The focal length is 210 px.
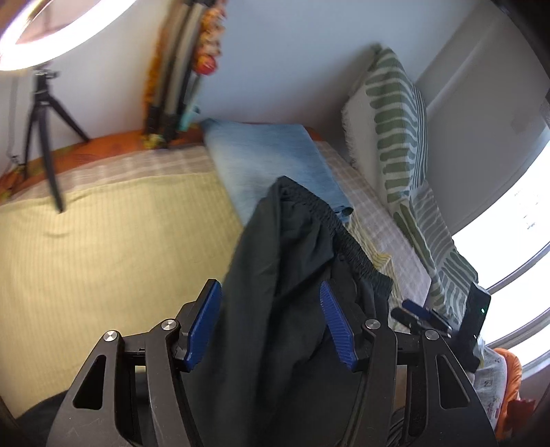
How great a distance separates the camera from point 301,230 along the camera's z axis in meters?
0.28

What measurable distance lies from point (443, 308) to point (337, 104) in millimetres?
769

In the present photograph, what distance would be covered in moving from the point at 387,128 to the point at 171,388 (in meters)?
0.70

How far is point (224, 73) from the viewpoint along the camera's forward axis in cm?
34.2

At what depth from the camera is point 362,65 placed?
0.48 m

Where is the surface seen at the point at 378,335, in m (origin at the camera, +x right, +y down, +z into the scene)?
(0.039, 0.039, 0.063)

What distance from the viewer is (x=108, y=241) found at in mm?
204

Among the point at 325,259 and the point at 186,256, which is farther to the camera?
the point at 325,259

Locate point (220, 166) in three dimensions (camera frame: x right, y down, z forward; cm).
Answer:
(-8.0, -9.5, 32.1)

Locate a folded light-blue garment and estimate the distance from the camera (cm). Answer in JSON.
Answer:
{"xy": [271, 158], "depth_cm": 37.5}

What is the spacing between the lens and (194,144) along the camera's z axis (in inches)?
14.11

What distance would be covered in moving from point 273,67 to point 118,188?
1.328 feet

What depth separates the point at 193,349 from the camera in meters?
0.06

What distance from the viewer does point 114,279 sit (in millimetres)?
187

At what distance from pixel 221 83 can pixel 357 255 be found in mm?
421

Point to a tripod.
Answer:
(41, 113)

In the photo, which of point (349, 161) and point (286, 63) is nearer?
point (286, 63)

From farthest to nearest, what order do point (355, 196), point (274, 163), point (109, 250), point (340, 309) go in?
point (355, 196)
point (274, 163)
point (109, 250)
point (340, 309)

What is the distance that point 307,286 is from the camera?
0.869 feet
